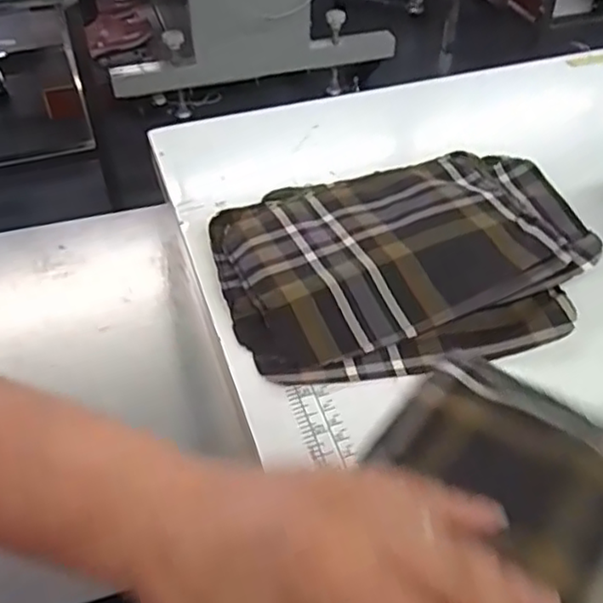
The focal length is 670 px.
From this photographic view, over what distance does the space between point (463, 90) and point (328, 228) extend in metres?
0.285

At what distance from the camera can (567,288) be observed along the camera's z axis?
415mm

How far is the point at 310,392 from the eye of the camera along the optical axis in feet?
1.229

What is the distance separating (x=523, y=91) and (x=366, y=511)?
0.541 m

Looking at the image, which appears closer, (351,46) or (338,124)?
(338,124)

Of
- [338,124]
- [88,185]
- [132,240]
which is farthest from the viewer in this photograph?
[88,185]

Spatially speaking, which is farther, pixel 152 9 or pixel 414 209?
pixel 152 9

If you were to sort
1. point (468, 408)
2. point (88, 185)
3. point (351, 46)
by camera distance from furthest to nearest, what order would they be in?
1. point (351, 46)
2. point (88, 185)
3. point (468, 408)

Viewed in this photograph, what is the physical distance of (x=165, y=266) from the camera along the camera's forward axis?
84.9cm

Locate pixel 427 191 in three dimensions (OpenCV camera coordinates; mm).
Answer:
(88, -77, 467)

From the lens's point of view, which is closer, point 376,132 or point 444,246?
point 444,246

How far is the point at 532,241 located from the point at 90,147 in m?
1.175

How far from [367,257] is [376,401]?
97mm

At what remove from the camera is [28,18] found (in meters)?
2.073

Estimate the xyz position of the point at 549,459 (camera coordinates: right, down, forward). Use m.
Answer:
(0.122, 0.077, 0.329)

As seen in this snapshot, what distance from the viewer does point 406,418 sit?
35.9 centimetres

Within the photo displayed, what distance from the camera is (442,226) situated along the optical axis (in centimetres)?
43.7

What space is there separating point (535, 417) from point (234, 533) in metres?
0.193

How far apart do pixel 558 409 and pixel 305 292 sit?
15.7 centimetres

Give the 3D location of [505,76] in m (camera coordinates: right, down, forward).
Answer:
(0.200, -0.220, 0.643)

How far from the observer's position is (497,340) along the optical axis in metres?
0.396

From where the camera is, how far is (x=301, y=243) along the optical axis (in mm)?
430

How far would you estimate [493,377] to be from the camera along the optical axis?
0.377 metres
